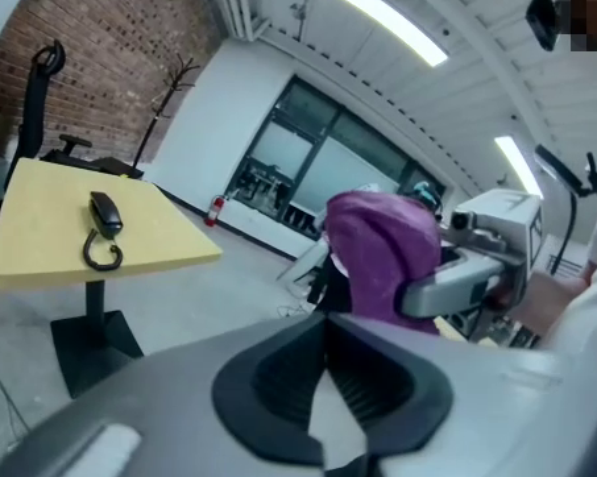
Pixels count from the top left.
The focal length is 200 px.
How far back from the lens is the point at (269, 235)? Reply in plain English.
From where the picture was taken, the point at (269, 235) is about 3.00 meters away.
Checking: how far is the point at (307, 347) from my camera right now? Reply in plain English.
The point at (307, 347) lies at roughly 0.09 meters from the camera.
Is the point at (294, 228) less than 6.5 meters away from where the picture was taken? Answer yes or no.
yes
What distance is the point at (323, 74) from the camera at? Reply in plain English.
The picture puts the point at (323, 74) at a depth of 2.26 meters.
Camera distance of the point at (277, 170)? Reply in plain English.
Along the camera's viewing axis, the point at (277, 170) is 2.78 meters out.
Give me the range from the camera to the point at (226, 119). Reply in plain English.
The point at (226, 119) appears at a camera distance of 2.40 meters.
